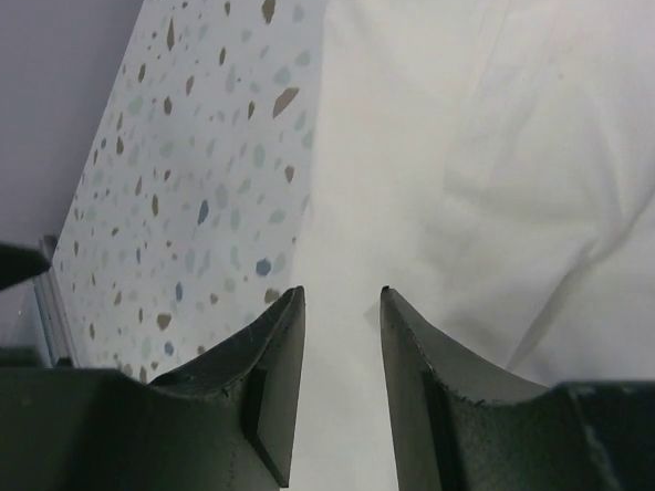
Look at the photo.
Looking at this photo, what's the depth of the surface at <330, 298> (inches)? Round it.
10 inches, roughly.

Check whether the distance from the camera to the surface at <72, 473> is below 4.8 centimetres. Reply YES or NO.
YES

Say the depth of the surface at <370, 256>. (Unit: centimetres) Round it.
Looks like 23 centimetres.

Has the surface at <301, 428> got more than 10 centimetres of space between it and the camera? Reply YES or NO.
YES

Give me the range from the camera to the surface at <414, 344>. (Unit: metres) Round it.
The camera is 0.09 metres from the surface at <414, 344>.

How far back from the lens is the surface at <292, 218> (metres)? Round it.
Close to 0.28 metres.

